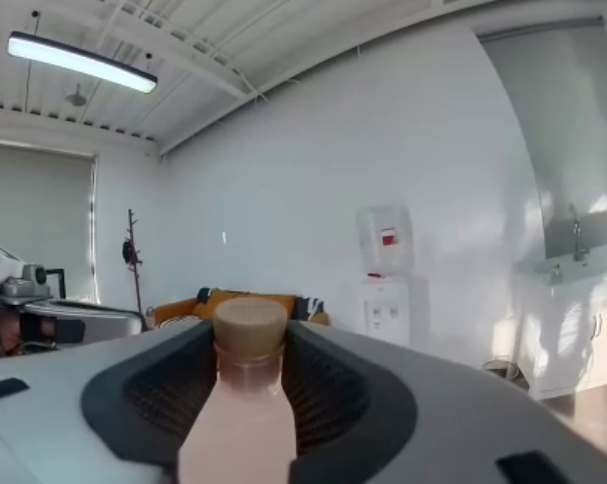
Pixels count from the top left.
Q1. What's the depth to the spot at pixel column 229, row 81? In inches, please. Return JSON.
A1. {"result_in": 68.4}

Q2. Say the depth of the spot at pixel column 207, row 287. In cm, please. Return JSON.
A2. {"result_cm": 266.2}

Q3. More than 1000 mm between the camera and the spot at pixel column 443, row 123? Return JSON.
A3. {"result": true}

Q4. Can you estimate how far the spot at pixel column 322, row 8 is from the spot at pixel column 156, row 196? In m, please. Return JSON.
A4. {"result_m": 3.173}

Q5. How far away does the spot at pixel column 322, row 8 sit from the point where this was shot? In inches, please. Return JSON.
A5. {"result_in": 48.4}

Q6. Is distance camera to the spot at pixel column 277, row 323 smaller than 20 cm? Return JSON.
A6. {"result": true}

